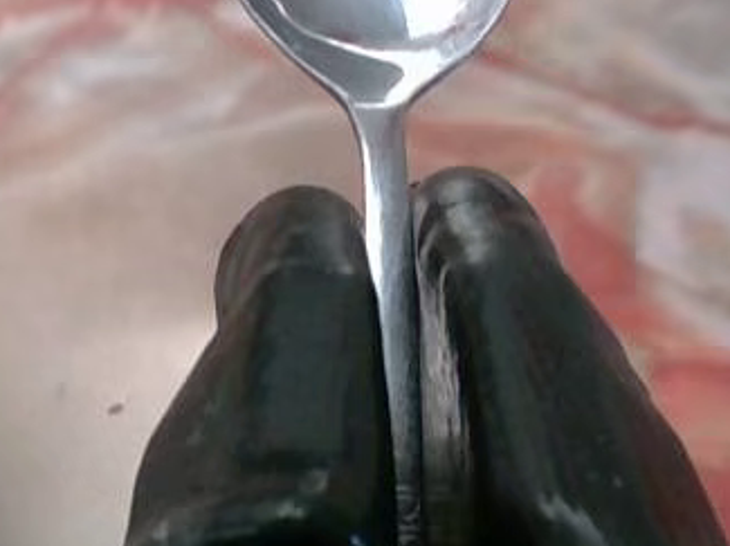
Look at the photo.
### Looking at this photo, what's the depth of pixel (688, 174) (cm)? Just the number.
27.9

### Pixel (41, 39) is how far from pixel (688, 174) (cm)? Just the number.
20.0

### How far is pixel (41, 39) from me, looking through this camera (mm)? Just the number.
274

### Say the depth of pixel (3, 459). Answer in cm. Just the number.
17.5

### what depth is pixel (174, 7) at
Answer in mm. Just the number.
296

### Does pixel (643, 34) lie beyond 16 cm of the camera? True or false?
true

